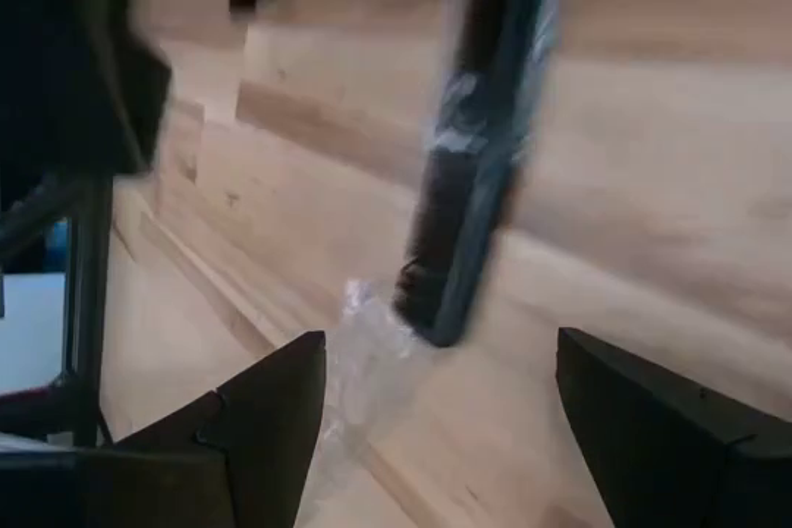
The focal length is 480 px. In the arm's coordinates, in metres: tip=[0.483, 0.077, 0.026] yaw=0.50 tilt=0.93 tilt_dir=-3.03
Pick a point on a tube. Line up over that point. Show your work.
Tube: pixel (461, 191)
Spot straight below the gripper: (517, 331)
Offset right in the image ~ -0.018 m
Offset up in the image ~ 0.037 m
Image right, in the arm's axes = (cos(yaw), sin(yaw)) = (cos(0.50), sin(0.50)) = (0.878, 0.479)
Image up, in the arm's axes = (-sin(yaw), cos(yaw)) = (-0.479, 0.878)
Move = offset right * image right + offset up * image up = -0.018 * (0.878, 0.479) + 0.037 * (-0.479, 0.878) = (-0.034, 0.024) m
Target = tip + move = (0.483, 0.077) + (-0.034, 0.024) = (0.449, 0.101) m
Length of the move = sqrt((-0.034)**2 + 0.024**2) = 0.042 m
Lined up before moving (within 0.02 m)? 0.042 >= 0.02, so no
